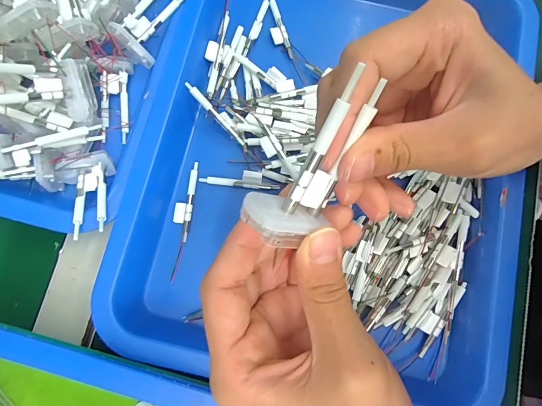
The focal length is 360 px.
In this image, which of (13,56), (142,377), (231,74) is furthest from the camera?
(231,74)

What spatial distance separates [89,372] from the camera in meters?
0.205

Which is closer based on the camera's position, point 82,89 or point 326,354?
point 326,354

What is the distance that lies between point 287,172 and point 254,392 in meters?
0.167

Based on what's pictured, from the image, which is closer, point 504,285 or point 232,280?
point 232,280

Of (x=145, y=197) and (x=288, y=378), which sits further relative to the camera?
(x=145, y=197)

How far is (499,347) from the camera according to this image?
23.2 centimetres

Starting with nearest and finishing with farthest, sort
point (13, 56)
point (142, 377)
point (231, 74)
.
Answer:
point (142, 377) → point (13, 56) → point (231, 74)

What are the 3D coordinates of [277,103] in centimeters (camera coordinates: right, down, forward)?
(0.5, -7.6, 27.2)

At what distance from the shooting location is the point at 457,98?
0.137 metres

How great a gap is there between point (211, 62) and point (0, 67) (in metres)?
0.139

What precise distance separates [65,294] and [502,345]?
11.72 inches

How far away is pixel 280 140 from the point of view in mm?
264

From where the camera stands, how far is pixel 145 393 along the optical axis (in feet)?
0.671

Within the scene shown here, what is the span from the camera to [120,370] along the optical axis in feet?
0.677

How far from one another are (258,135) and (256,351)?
17.0cm

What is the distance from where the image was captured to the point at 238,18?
29.7 cm

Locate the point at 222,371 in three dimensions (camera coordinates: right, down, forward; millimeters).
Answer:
(-18, 62, 133)

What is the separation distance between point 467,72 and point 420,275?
0.512ft

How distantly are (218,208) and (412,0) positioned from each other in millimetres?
235

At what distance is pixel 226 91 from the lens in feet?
0.925

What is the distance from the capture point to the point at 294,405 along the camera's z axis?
0.127 metres

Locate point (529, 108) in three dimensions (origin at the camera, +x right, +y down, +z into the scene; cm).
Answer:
(9.8, -3.6, 13.6)
